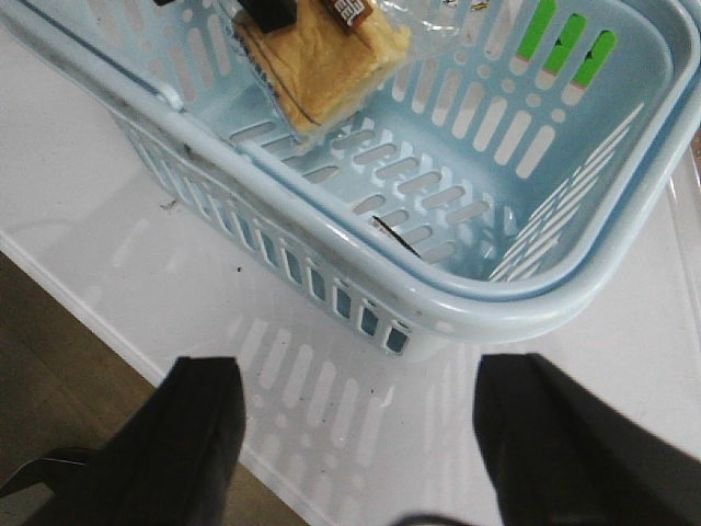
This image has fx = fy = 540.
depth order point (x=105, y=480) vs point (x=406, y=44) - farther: point (x=406, y=44)
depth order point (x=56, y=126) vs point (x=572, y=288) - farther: point (x=56, y=126)
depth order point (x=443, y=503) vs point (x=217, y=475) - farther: point (x=443, y=503)
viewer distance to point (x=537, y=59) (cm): 33.4
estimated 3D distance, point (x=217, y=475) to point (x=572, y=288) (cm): 14.3
